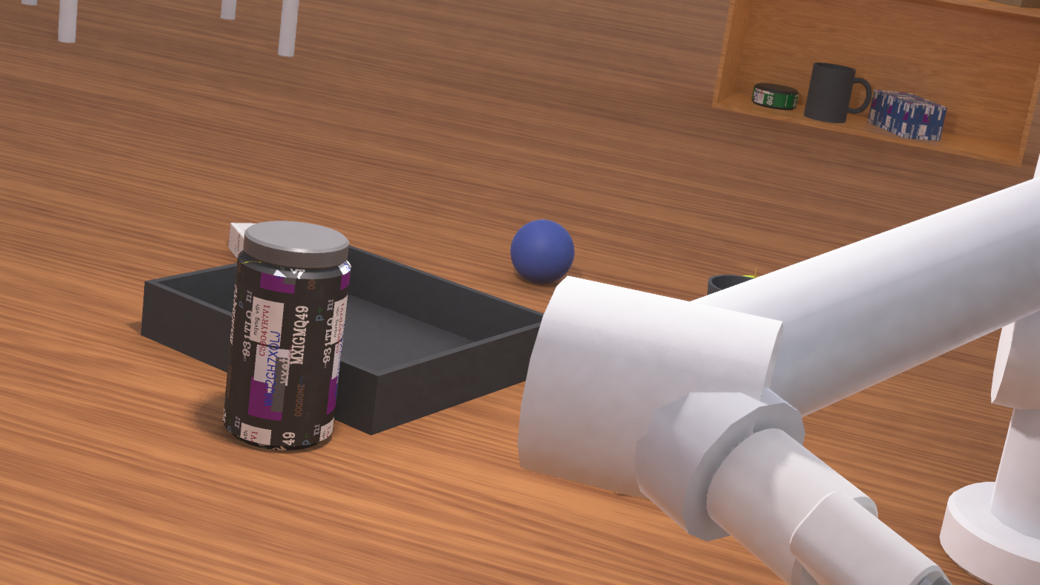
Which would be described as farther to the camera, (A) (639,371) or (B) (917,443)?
(B) (917,443)

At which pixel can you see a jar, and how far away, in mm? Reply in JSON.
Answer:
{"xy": [287, 335], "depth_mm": 1091}

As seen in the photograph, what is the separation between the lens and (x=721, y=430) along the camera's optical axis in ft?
2.401

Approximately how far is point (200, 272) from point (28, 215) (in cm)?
35.2

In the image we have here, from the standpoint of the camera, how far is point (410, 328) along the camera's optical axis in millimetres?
1414

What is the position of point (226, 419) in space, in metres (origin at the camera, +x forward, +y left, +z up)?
(1.132, 0.214, -0.093)

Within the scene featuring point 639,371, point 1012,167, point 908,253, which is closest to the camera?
point 639,371

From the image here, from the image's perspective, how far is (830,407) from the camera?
1376 mm

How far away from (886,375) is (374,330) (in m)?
0.610

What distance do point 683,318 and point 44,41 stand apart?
2.028m

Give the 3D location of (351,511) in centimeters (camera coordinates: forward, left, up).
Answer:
(104.4, 11.3, -14.7)

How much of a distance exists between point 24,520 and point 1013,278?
0.624m

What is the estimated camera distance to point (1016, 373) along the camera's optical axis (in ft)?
3.402

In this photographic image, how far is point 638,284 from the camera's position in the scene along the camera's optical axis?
5.469 ft

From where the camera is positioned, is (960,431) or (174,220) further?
(174,220)

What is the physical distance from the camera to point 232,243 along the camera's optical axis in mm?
1567

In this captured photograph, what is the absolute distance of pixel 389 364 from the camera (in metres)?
1.315

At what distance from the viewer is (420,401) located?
3.977ft
